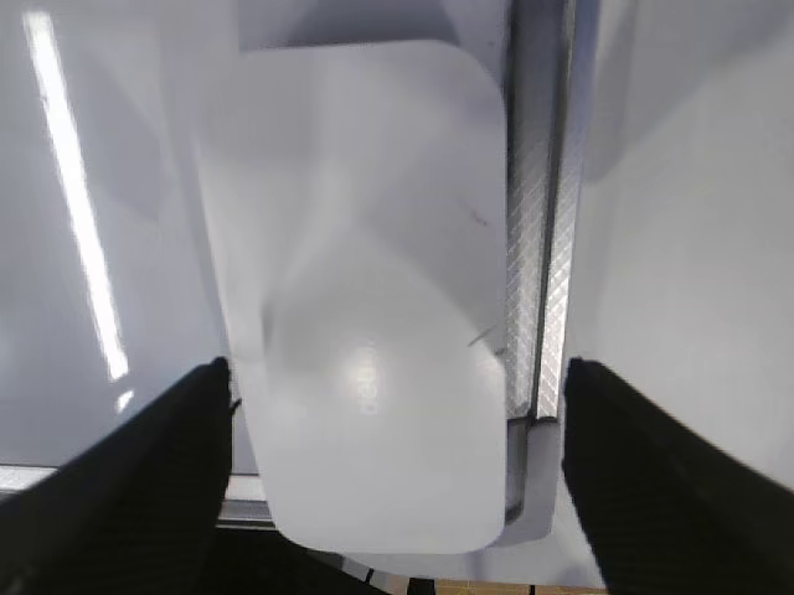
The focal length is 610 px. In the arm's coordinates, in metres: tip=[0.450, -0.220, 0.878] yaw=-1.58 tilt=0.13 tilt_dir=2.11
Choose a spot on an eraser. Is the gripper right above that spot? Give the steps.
Eraser: pixel (367, 299)
Where the gripper would land: (399, 364)
Gap right in the picture ~ -0.007 m
Gap up in the picture ~ 0.015 m
Picture right, in the arm's axes = (cos(yaw), sin(yaw)) = (cos(-1.58), sin(-1.58)) = (-0.009, -1.000)
Picture up, in the arm's axes = (-sin(yaw), cos(yaw)) = (1.000, -0.009)
Move = gap right * picture right + gap up * picture up = -0.007 * (-0.009, -1.000) + 0.015 * (1.000, -0.009) = (0.015, 0.007) m
New position = tip + move = (0.450, -0.220) + (0.015, 0.007) = (0.465, -0.213) m
Length of the move = sqrt(0.015**2 + 0.007**2) = 0.017 m
Lined up (within 0.02 m)? 0.017 < 0.02, so yes
